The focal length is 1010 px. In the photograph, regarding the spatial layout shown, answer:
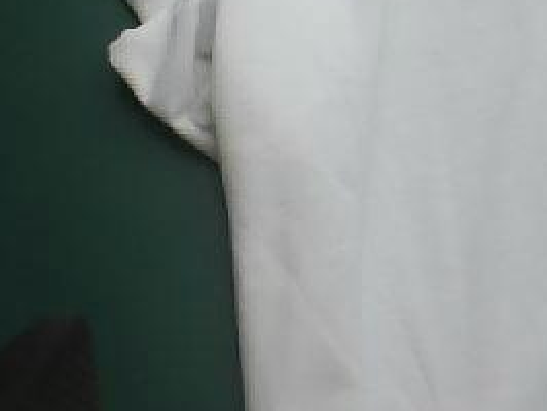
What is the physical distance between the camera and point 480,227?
0.373 meters

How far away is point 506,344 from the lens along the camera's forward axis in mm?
361

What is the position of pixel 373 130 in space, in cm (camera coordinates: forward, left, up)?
(37.5, -3.7, 2.8)

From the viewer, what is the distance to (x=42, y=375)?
0.339 feet

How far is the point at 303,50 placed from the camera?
0.378 meters

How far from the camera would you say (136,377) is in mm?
372

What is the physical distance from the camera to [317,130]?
37.0 centimetres

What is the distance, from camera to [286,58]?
1.240ft

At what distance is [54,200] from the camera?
0.385m

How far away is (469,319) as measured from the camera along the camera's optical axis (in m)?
0.365

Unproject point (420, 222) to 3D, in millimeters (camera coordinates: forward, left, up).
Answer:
(371, -54, -6)

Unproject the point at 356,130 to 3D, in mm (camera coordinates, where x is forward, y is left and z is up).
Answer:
(373, -31, 28)
